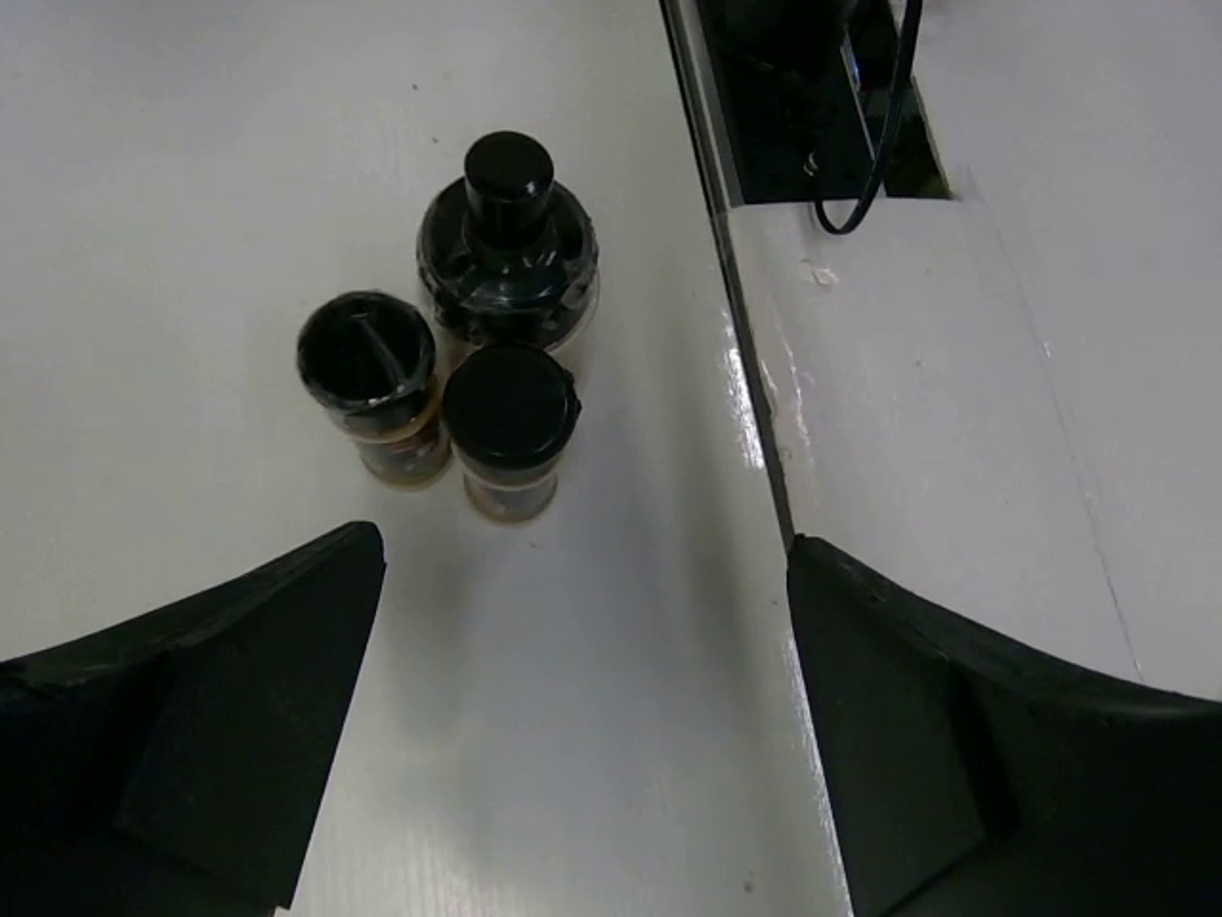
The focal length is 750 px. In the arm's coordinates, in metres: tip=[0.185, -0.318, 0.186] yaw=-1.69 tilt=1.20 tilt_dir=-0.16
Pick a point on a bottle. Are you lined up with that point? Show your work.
Bottle: pixel (506, 247)
Where the gripper would land if lowered vertically: (555, 630)
Error right in the picture ≈ -0.021 m
Error up in the picture ≈ 0.100 m
Picture right, in the arm's axes = (cos(yaw), sin(yaw)) = (cos(-1.69), sin(-1.69)) = (-0.119, -0.993)
Picture up, in the arm's axes = (-sin(yaw), cos(yaw)) = (0.993, -0.119)
Move = error right * picture right + error up * picture up = -0.021 * (-0.119, -0.993) + 0.100 * (0.993, -0.119) = (0.102, 0.009) m
New position = tip + move = (0.185, -0.318) + (0.102, 0.009) = (0.287, -0.309) m
Distance to move = sqrt(0.102^2 + 0.009^2) = 0.102 m
Lined up (within 0.02 m)? 0.102 >= 0.02, so no
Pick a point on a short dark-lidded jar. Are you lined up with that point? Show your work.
Short dark-lidded jar: pixel (367, 348)
Where the gripper would land if lowered vertically: (555, 630)
Error right in the picture ≈ -0.061 m
Error up in the picture ≈ 0.071 m
Picture right, in the arm's axes = (cos(yaw), sin(yaw)) = (cos(-1.69), sin(-1.69)) = (-0.119, -0.993)
Picture up, in the arm's axes = (-sin(yaw), cos(yaw)) = (0.993, -0.119)
Move = error right * picture right + error up * picture up = -0.061 * (-0.119, -0.993) + 0.071 * (0.993, -0.119) = (0.078, 0.052) m
New position = tip + move = (0.185, -0.318) + (0.078, 0.052) = (0.263, -0.266) m
Distance to move = sqrt(0.078^2 + 0.052^2) = 0.094 m
Lined up (within 0.02 m)? 0.094 >= 0.02, so no
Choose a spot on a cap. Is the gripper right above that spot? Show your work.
Cap: pixel (506, 170)
Where the gripper would land if lowered vertically: (555, 630)
Error right in the picture ≈ -0.021 m
Error up in the picture ≈ 0.108 m
Picture right, in the arm's axes = (cos(yaw), sin(yaw)) = (cos(-1.69), sin(-1.69)) = (-0.119, -0.993)
Picture up, in the arm's axes = (-sin(yaw), cos(yaw)) = (0.993, -0.119)
Move = error right * picture right + error up * picture up = -0.021 * (-0.119, -0.993) + 0.108 * (0.993, -0.119) = (0.110, 0.008) m
New position = tip + move = (0.185, -0.318) + (0.110, 0.008) = (0.295, -0.310) m
Distance to move = sqrt(0.110^2 + 0.008^2) = 0.110 m
Lined up (within 0.02 m)? 0.110 >= 0.02, so no
